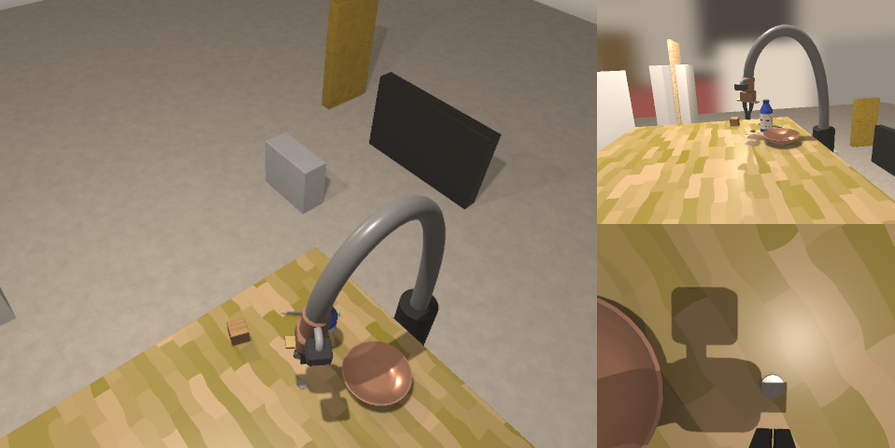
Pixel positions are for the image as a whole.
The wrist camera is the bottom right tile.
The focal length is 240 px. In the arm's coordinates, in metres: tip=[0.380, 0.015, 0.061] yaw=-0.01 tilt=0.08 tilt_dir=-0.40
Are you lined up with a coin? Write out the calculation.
Coin: at (773, 386)
Where the gripper would land: (768, 400)
Offset right in the picture: about 0.004 m
Offset up in the picture: about 0.013 m
Picture right, in the arm's axes = (cos(yaw), sin(yaw)) = (cos(-0.01), sin(-0.01)) = (1.000, -0.010)
Picture up, in the arm's axes = (-sin(yaw), cos(yaw)) = (0.010, 1.000)
Move = offset right * picture right + offset up * picture up = 0.004 * (1.000, -0.010) + 0.013 * (0.010, 1.000) = (0.004, 0.013) m
New position = tip + move = (0.380, 0.015) + (0.004, 0.013) = (0.384, 0.028) m
Distance to move = sqrt(0.004^2 + 0.013^2) = 0.014 m
Lined up (within 0.02 m)? 0.014 < 0.02, so yes
